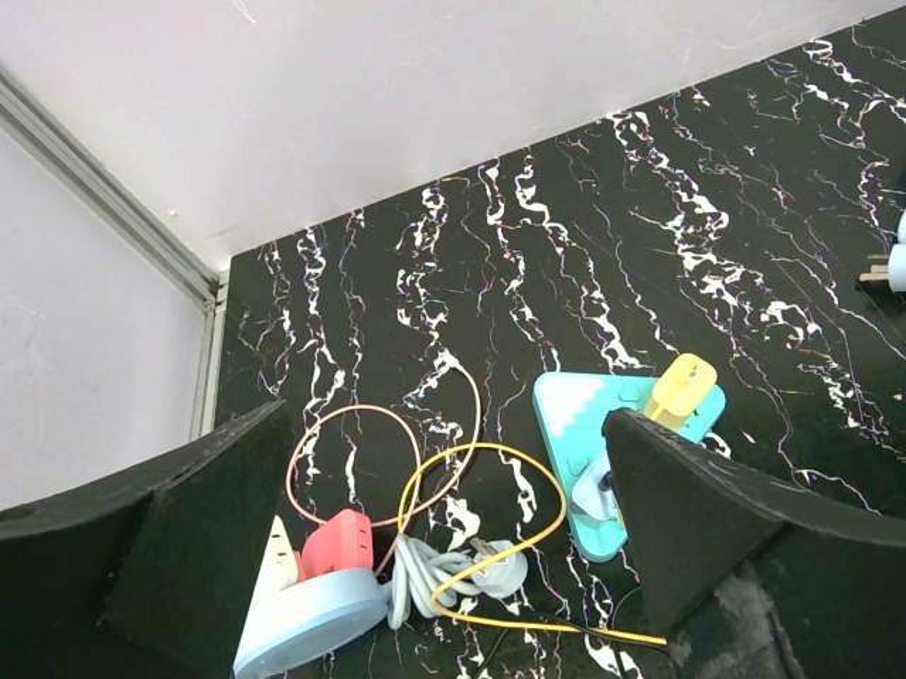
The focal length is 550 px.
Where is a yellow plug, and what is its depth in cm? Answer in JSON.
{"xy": [690, 375], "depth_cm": 34.9}
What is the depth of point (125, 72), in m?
0.510
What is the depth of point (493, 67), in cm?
57.0
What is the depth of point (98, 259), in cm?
56.4
